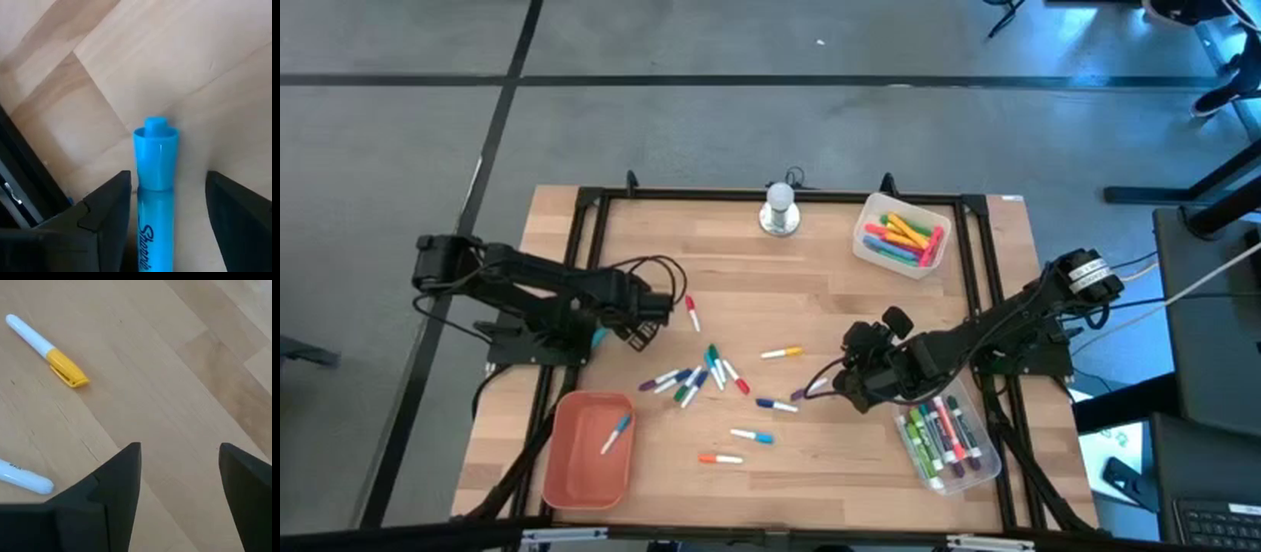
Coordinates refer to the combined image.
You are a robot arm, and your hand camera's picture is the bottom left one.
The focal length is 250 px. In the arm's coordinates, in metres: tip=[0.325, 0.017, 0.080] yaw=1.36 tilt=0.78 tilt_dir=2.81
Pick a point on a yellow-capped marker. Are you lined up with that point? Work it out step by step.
Yellow-capped marker: at (46, 352)
Going straight down, the gripper lands at: (162, 482)
Error right in the image ≈ -0.095 m
Error up in the image ≈ 0.094 m
Image right, in the arm's axes = (cos(yaw), sin(yaw)) = (cos(1.36), sin(1.36)) = (0.209, 0.978)
Image up, in the arm's axes = (-sin(yaw), cos(yaw)) = (-0.978, 0.209)
Move = error right × image right + error up × image up = -0.095 × (0.209, 0.978) + 0.094 × (-0.978, 0.209) = (-0.112, -0.073) m
Goal = tip + move = (0.325, 0.017) + (-0.112, -0.073) = (0.213, -0.056) m
Distance to move = √((-0.112)² + (-0.073)²) = 0.134 m
Lined up (within 0.02 m)? 0.134 ≥ 0.02, so no
